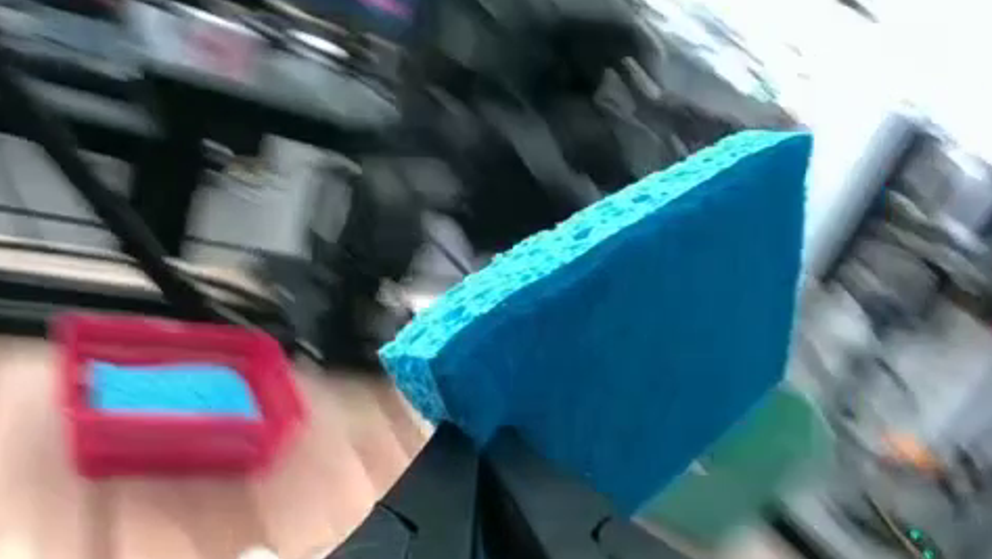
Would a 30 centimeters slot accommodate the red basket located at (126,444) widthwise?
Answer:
Yes
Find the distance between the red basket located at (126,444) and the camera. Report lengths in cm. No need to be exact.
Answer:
41 centimeters
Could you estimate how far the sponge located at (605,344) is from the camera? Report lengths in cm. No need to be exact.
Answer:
12 centimeters
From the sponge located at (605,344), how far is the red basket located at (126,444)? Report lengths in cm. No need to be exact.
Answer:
37 centimeters
